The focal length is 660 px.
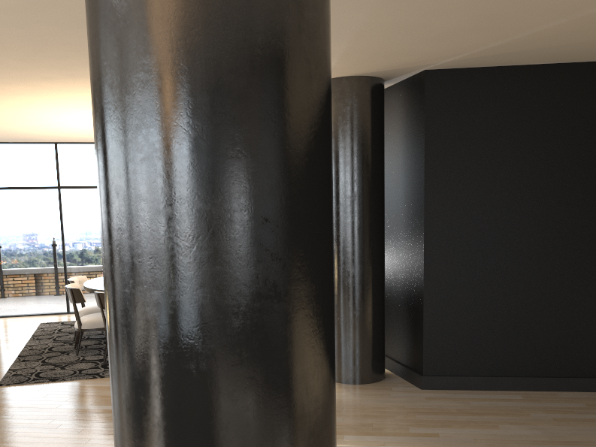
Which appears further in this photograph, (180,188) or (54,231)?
(54,231)

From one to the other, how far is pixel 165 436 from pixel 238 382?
0.29 metres

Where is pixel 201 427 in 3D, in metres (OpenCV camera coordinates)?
(-0.31, 0.65, 2.06)

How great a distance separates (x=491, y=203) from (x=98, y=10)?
4256 mm

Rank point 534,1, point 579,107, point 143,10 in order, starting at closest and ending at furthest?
1. point 143,10
2. point 534,1
3. point 579,107

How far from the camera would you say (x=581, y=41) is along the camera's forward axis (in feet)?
16.1

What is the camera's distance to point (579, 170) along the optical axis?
558 cm

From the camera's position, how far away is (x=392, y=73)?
19.3 ft

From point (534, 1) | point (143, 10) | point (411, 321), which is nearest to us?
point (143, 10)

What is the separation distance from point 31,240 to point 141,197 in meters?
9.37

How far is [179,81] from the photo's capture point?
203cm

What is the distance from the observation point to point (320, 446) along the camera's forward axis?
234 cm

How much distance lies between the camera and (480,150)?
18.6 ft

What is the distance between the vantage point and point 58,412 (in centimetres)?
529

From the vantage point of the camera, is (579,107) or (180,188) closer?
(180,188)

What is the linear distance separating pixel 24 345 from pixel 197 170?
7.03 metres

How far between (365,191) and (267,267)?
388 cm

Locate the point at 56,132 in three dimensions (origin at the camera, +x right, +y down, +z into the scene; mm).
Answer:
(-3348, -1247, 9424)

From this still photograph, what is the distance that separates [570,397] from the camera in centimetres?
544

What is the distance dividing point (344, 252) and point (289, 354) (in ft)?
12.5

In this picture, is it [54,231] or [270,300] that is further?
[54,231]

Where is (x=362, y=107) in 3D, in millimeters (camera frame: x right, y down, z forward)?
(560, -998, 5930)

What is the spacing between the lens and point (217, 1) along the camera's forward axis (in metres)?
2.06
